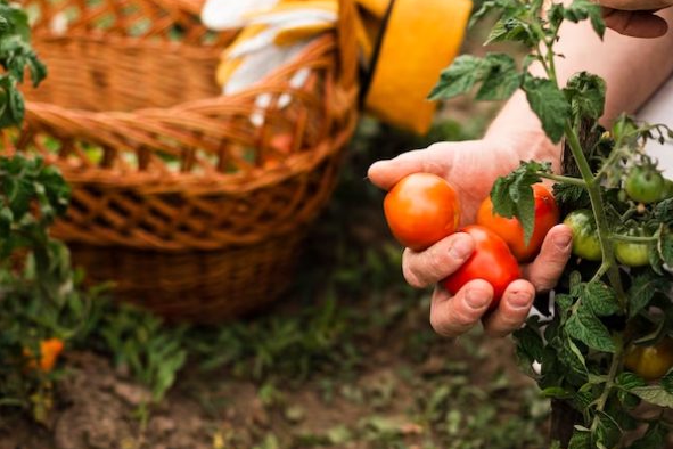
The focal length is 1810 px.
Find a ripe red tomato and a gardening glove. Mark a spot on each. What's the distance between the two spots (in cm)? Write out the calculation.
Ripe red tomato: at (516, 227), depth ≈ 131.6 cm
Gardening glove: at (313, 11), depth ≈ 186.7 cm
Difference in the image plane ≈ 28.8 cm
Depth difference = 186.7 − 131.6 = 55.1 cm
Distance = √(difference in the image plane² + depth difference²) = √(28.8² + 55.1²) = 62.2 cm
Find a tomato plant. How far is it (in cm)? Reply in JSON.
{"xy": [594, 276], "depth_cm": 124.5}
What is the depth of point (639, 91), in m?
1.540
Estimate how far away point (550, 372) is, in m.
1.305
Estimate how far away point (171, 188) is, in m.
1.729
